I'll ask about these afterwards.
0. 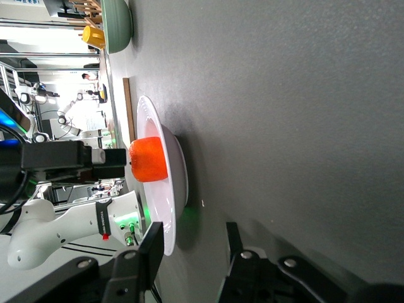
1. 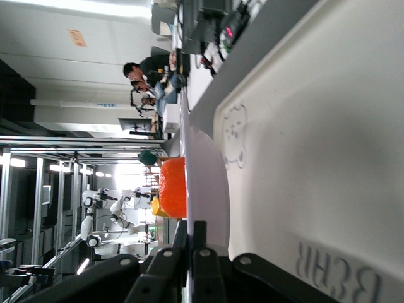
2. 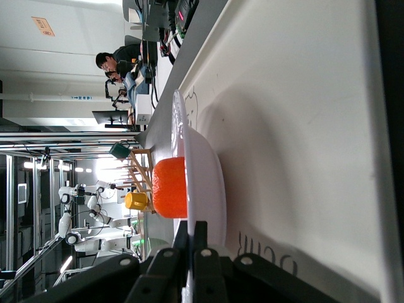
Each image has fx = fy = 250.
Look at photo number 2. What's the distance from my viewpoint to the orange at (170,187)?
about 0.233 m
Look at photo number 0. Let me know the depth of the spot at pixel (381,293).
about 0.093 m
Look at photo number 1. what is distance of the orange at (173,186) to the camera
about 0.227 m
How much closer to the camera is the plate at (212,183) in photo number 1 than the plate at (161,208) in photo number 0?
0.208 m
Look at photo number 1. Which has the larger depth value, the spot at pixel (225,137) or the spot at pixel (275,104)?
the spot at pixel (225,137)
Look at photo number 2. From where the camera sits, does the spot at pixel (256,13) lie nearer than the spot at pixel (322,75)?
nope
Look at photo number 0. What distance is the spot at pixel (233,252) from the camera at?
about 0.124 m
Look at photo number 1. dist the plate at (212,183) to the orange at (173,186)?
about 0.062 m
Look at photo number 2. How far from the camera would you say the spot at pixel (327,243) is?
about 0.110 m
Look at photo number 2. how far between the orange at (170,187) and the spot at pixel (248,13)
about 0.161 m
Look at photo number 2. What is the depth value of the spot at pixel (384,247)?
about 0.085 m
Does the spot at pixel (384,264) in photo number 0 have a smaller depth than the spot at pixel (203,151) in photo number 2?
yep
